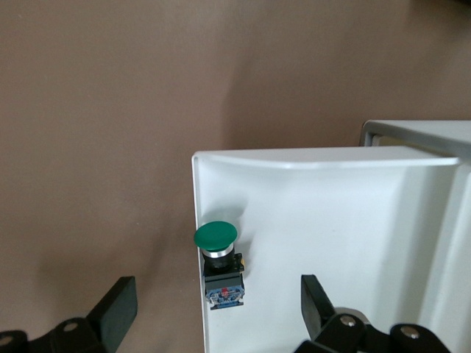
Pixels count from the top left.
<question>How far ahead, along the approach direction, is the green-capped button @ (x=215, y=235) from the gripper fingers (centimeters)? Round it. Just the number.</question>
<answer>8</answer>
